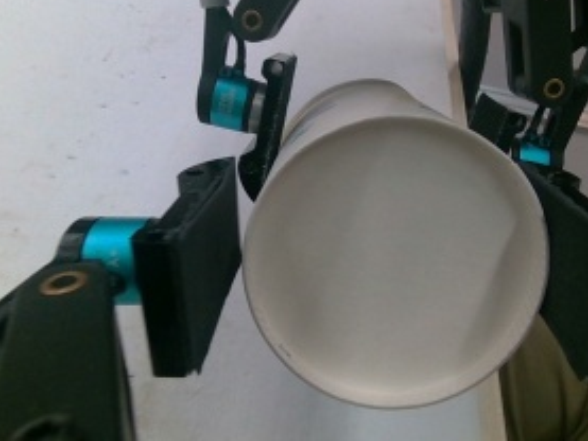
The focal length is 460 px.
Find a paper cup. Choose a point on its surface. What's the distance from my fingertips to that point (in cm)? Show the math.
Where the fingertips would meet: at (370, 216), depth ~ 11.4 cm
Paper cup: at (395, 251), depth ~ 8.4 cm
Ahead = object depth - fingertip depth = 8.4 - 11.4 = -3.0 cm
Right of the fingertips ~ 0.2 cm
Down from the fingertips ~ 0.4 cm
Distance = sqrt(ahead**2 + right**2 + down**2) = sqrt((-3.0)**2 + 0.2**2 + 0.4**2) = 3.0 cm
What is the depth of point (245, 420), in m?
0.19
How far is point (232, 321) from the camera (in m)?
0.22
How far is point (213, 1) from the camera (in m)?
0.12
